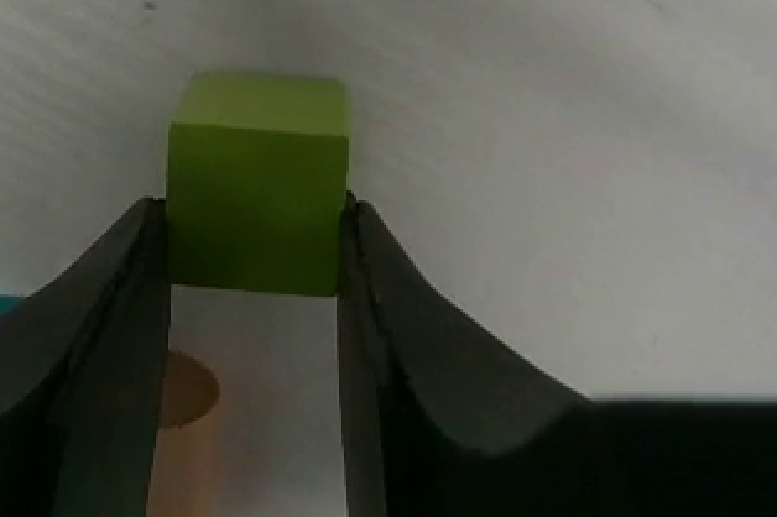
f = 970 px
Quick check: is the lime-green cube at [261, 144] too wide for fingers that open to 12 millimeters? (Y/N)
Y
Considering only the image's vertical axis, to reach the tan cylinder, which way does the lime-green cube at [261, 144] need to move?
Down
